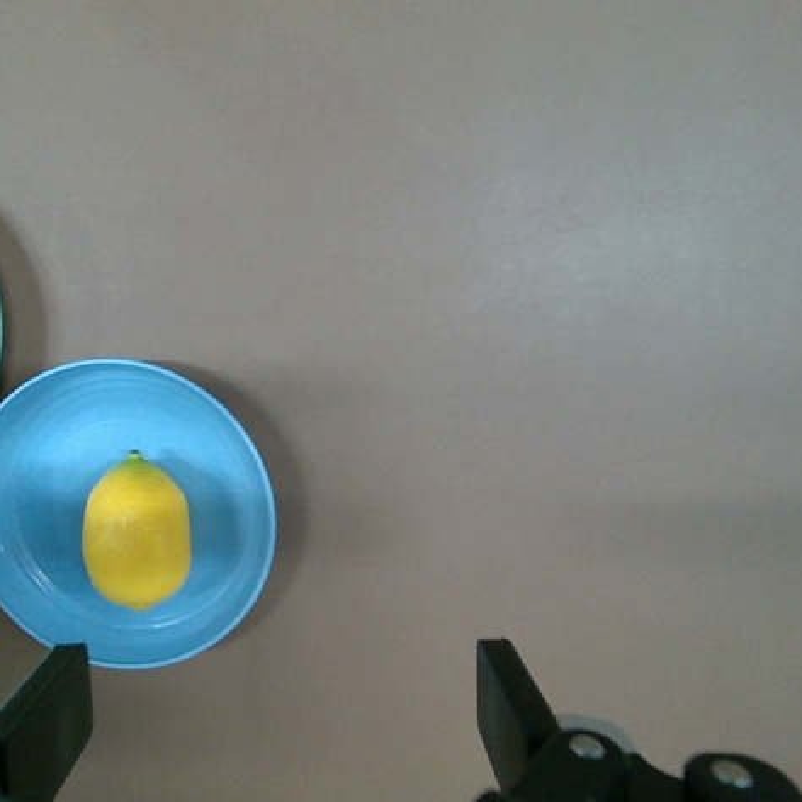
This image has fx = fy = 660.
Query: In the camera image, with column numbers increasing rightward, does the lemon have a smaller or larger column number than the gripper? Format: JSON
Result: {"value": "smaller"}
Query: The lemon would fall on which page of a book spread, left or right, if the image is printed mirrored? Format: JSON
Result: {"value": "right"}
